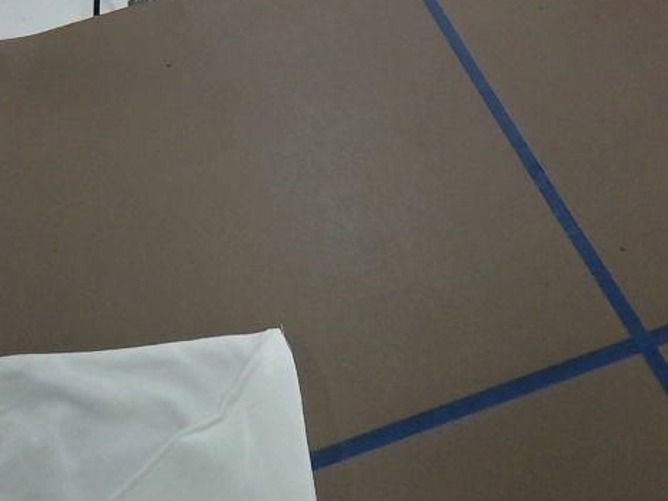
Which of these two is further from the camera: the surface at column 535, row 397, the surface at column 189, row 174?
The surface at column 189, row 174.
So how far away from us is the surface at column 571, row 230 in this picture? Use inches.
17.0 inches.
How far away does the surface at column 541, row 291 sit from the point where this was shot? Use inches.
16.1 inches.
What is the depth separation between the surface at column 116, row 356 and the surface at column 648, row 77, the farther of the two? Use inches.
3.7 inches.
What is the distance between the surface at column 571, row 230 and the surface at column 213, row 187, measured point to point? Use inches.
9.3 inches.
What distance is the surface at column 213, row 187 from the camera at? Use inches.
17.9 inches.
